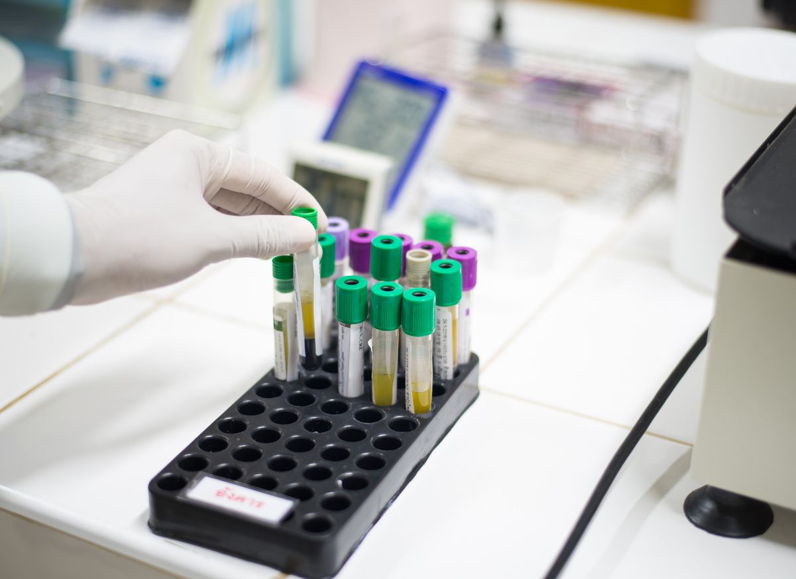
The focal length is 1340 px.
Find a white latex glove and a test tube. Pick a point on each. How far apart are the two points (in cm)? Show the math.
White latex glove: at (183, 217), depth ≈ 72.7 cm
Test tube: at (308, 296), depth ≈ 79.6 cm
Gap across the image ≈ 7.7 cm
Depth gap = 79.6 − 72.7 = 6.9 cm
Total distance = √(gap across the image² + depth gap²) = √(7.7² + 6.9²) = 10.3 cm
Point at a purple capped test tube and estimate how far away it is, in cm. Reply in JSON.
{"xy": [466, 298], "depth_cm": 81.2}
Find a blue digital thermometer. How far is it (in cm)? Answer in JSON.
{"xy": [388, 118], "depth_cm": 106.5}
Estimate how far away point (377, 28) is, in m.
1.233
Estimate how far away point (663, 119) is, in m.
1.096
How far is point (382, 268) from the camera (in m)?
0.800
